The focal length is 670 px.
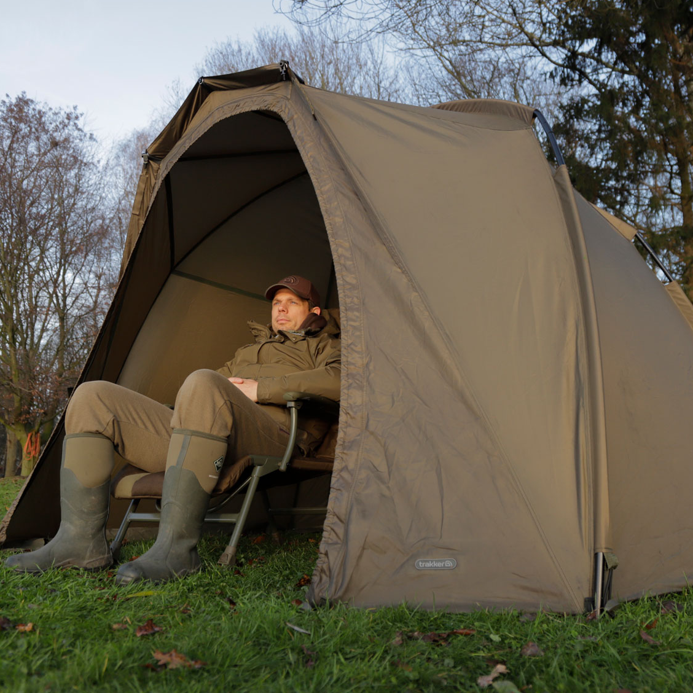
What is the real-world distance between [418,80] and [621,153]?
3720 millimetres

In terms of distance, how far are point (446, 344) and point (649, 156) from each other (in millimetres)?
6375

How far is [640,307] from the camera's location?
9.31 ft

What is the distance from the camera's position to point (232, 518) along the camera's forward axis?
2.76m

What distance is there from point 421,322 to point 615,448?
83cm

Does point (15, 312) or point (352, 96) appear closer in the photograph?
point (352, 96)

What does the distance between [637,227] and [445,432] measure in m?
6.47

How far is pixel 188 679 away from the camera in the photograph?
1.40 meters

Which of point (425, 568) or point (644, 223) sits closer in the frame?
point (425, 568)

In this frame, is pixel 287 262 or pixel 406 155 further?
pixel 287 262

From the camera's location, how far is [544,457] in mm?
2152

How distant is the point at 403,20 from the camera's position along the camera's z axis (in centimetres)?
599

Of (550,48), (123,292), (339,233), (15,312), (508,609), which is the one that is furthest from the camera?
(15,312)

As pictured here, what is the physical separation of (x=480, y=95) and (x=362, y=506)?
8217 mm

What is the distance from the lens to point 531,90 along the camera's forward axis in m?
9.40

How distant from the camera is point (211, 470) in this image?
241cm

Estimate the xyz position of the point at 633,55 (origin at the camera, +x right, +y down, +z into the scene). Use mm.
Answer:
(3160, -3208, 7342)

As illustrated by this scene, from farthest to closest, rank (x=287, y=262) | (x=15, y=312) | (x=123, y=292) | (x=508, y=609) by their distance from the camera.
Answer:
(x=15, y=312) > (x=287, y=262) > (x=123, y=292) > (x=508, y=609)

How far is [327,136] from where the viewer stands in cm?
246

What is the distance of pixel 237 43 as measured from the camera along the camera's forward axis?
39.4 feet

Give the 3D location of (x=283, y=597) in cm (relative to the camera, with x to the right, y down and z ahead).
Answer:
(-20, 79, 211)

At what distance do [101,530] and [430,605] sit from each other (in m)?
1.27

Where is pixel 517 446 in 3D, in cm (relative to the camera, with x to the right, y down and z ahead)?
(55, 32, 215)
